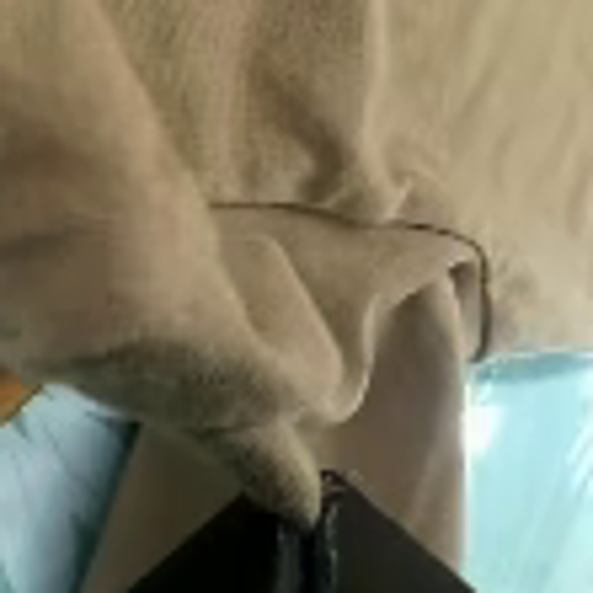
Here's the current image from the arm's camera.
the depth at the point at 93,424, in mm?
204 millimeters
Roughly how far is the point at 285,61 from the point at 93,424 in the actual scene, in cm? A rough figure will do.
6 centimeters
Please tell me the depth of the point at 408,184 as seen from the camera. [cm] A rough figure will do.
24 centimeters
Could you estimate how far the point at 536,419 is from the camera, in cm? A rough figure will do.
37 centimeters
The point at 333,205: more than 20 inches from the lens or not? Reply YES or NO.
NO
